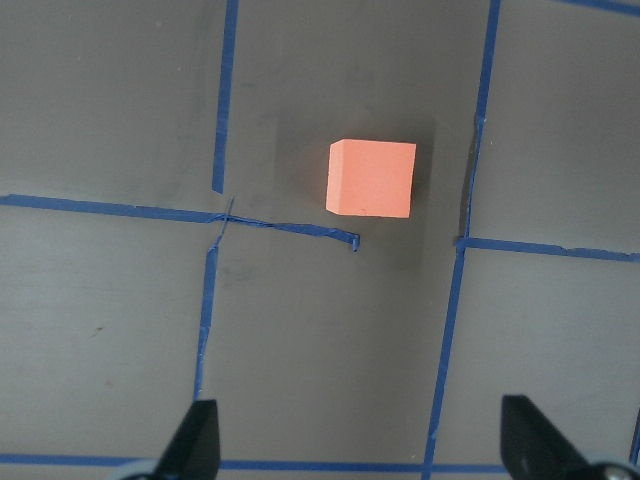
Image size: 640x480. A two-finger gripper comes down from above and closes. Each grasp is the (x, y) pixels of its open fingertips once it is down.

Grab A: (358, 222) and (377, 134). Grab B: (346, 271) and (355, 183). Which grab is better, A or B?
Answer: A

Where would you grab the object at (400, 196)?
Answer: [[366, 223], [368, 132]]

